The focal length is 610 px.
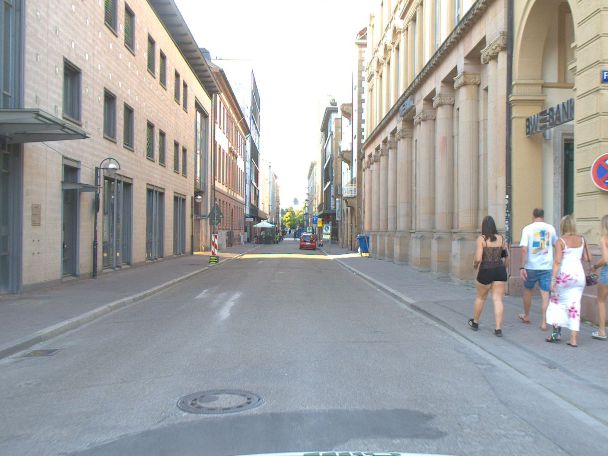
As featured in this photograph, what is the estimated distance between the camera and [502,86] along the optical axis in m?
14.4

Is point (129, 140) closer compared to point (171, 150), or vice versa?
point (129, 140)

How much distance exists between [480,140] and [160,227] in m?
17.4

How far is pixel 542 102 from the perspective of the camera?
13891mm

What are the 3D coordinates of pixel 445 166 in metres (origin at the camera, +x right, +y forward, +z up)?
(4.77, 20.57, 1.97)

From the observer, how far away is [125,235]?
2430 cm

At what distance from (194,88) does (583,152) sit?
31455mm

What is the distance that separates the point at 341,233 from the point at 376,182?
30.0 m

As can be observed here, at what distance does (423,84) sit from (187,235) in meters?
18.2

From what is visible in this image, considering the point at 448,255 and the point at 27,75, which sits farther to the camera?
the point at 448,255

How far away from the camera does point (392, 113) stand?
3017cm

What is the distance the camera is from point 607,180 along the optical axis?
9.77 metres

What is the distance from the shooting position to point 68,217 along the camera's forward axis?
709 inches

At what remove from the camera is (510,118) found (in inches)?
552

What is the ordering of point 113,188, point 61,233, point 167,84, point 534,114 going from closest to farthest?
point 534,114 → point 61,233 → point 113,188 → point 167,84

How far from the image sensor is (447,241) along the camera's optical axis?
67.2 feet

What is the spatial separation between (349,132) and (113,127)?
119ft

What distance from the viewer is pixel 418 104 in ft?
79.9

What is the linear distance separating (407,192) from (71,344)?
69.3 ft

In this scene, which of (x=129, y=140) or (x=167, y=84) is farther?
(x=167, y=84)

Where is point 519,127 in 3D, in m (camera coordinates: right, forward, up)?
(4.94, 13.90, 2.20)

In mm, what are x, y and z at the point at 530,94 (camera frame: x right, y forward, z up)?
(5151, 13814, 2889)

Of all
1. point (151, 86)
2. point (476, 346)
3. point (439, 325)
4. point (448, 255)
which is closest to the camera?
point (476, 346)
